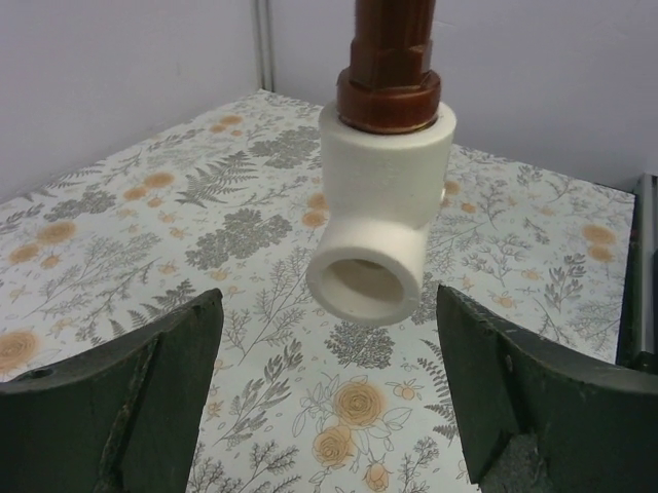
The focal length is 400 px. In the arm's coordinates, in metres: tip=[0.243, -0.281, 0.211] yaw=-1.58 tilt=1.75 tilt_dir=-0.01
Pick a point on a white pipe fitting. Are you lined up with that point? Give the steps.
White pipe fitting: pixel (382, 180)
Where the gripper would land if lowered vertically: (329, 300)
Gap right in the image: about 0.014 m
Gap up in the image: about -0.012 m (as if seen from straight overhead; perspective puts the point's pixel above the landing spot)
Image right, in the arm's axes = (cos(yaw), sin(yaw)) = (cos(-1.58), sin(-1.58)) = (-0.009, -1.000)
Image up, in the arm's axes = (-sin(yaw), cos(yaw)) = (1.000, -0.009)
Move = gap right * image right + gap up * image up = 0.014 * (-0.009, -1.000) + (-0.012) * (1.000, -0.009) = (-0.012, -0.014) m
Goal = tip + move = (0.243, -0.281) + (-0.012, -0.014) = (0.231, -0.295) m
Length of the move = sqrt((-0.012)^2 + (-0.014)^2) = 0.018 m
Lined up (within 0.02 m)? 0.018 < 0.02, so yes
